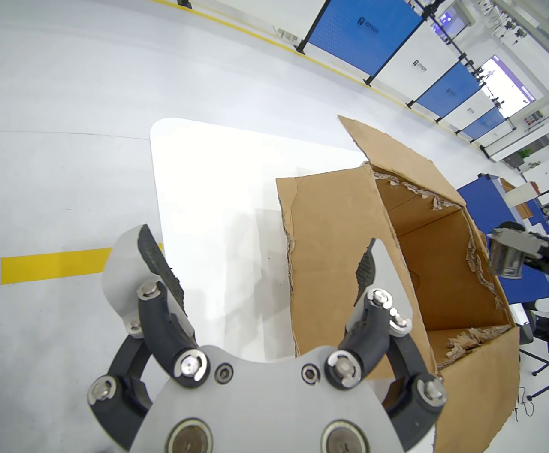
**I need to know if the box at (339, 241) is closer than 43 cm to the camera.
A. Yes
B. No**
A.

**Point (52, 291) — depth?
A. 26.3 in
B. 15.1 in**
A.

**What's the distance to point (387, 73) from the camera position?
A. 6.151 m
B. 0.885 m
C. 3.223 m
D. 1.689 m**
C.

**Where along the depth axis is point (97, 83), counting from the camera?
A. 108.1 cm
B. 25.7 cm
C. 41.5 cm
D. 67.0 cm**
A.

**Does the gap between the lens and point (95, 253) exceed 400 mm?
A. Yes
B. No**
A.

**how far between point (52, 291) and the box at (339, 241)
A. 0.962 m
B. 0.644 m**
A.

